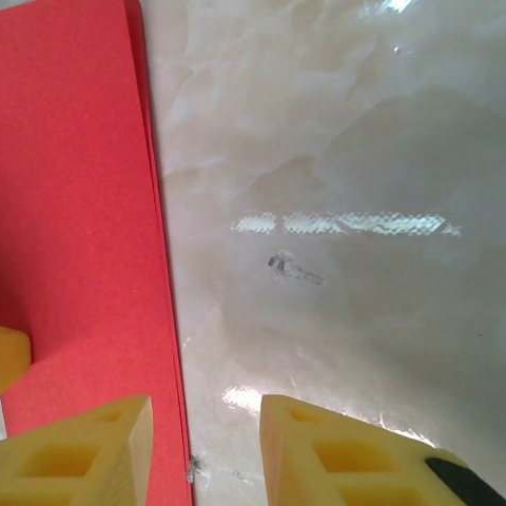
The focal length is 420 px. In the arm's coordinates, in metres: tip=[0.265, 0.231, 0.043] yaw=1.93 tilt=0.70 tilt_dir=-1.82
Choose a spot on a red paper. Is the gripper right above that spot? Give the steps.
Red paper: at (46, 76)
Going straight down, the gripper lands at: (273, 371)
Offset right in the picture ≈ -0.082 m
Offset up in the picture ≈ 0.097 m
Picture right, in the arm's axes = (cos(yaw), sin(yaw)) = (cos(1.93), sin(1.93)) = (-0.352, 0.936)
Picture up, in the arm's axes = (-sin(yaw), cos(yaw)) = (-0.936, -0.352)
Move = offset right * picture right + offset up * picture up = -0.082 * (-0.352, 0.936) + 0.097 * (-0.936, -0.352) = (-0.062, -0.111) m
Goal = tip + move = (0.265, 0.231) + (-0.062, -0.111) = (0.203, 0.120) m
Distance to move = sqrt((-0.062)^2 + (-0.111)^2) = 0.127 m
Lined up (within 0.02 m)? 0.127 >= 0.02, so no
